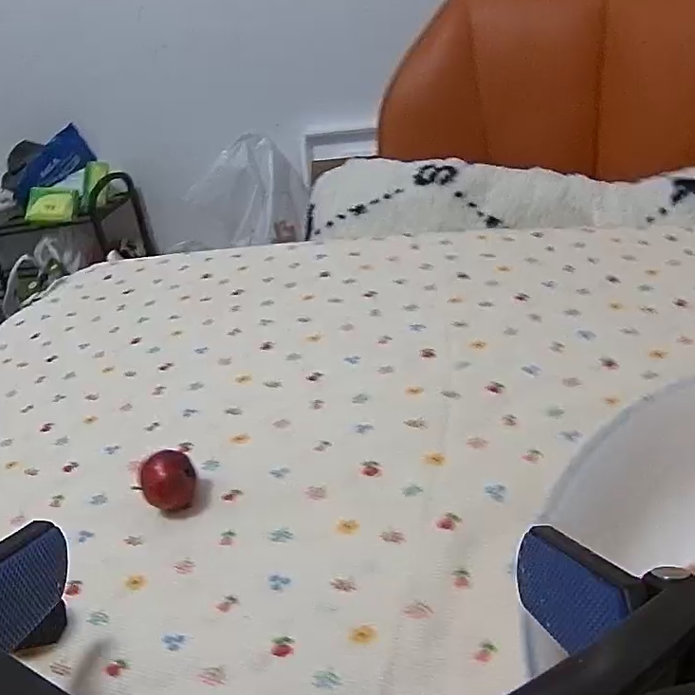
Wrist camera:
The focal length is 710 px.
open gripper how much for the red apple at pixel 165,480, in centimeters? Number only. 2.4
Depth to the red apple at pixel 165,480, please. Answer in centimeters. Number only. 27.0
